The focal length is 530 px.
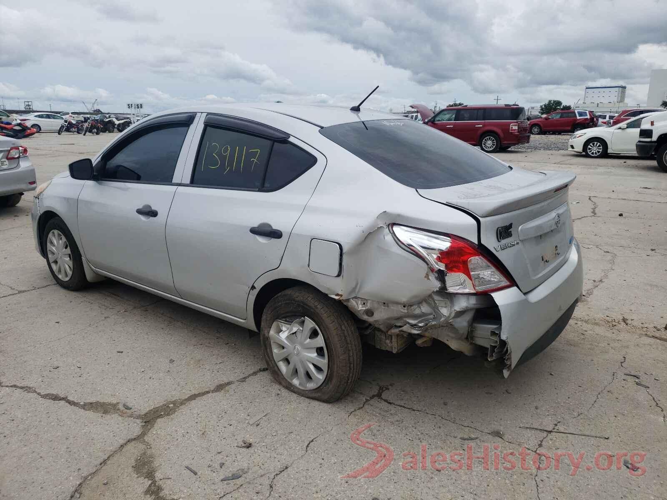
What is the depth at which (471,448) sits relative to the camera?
2643 mm

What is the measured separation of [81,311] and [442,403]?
9.99 ft

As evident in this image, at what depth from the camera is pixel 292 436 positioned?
275 cm

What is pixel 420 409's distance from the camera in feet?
9.77

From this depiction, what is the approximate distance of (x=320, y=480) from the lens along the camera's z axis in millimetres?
2438

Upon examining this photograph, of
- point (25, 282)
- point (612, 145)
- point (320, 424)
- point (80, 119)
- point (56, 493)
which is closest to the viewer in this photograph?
point (56, 493)

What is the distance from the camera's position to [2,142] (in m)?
7.82

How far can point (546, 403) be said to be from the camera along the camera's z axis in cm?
304

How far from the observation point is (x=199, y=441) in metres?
2.72

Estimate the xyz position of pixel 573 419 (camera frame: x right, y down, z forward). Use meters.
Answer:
(1.30, 0.92, 2.88)

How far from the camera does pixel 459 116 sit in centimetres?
2047

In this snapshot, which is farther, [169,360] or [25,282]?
[25,282]

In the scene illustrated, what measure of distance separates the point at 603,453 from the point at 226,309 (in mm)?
2238

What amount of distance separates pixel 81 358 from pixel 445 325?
2.49 m

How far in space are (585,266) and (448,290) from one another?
3.74m

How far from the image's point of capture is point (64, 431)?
9.21 ft

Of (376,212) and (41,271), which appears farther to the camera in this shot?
(41,271)

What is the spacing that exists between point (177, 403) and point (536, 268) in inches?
83.9

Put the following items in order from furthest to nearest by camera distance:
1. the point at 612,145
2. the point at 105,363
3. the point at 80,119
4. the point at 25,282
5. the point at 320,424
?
the point at 80,119 > the point at 612,145 > the point at 25,282 > the point at 105,363 > the point at 320,424

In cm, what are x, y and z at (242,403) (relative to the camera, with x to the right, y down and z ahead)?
(-52, 88, 306)

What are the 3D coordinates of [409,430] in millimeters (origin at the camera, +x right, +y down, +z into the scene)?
(397, 945, 2791)

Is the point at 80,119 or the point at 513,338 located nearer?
the point at 513,338

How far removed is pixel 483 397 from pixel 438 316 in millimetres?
847
